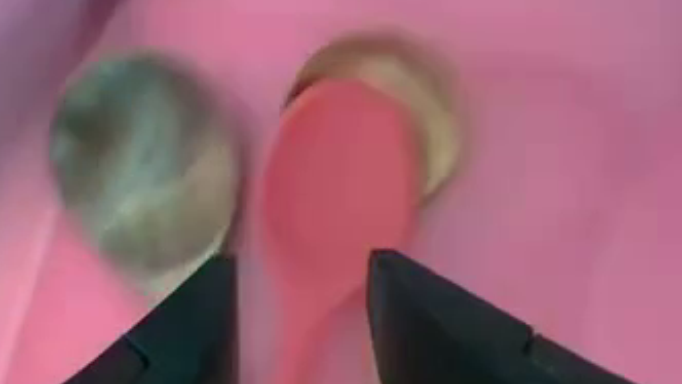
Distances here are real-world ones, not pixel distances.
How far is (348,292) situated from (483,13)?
88 millimetres

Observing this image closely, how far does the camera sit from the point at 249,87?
212 mm

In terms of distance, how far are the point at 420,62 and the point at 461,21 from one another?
2.3 centimetres

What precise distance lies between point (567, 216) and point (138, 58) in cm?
13.1

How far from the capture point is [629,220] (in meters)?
0.194

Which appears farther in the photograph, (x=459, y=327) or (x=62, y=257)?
(x=62, y=257)

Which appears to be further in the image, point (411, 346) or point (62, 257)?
point (62, 257)

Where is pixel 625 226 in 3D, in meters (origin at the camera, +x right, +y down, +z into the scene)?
(0.075, 0.009, 0.194)

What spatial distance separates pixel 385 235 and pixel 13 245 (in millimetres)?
122

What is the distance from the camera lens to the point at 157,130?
192mm

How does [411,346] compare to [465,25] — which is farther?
[465,25]

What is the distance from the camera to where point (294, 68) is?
21.0 cm

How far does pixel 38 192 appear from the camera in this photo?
8.27 inches

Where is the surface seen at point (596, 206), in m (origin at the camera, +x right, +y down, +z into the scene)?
(0.069, 0.004, 0.195)

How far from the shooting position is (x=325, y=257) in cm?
18.3

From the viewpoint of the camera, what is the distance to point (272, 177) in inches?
7.35

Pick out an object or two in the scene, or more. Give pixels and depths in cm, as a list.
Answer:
- pink tray (641, 93): 19.7 cm

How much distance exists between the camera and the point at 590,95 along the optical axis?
19.9cm
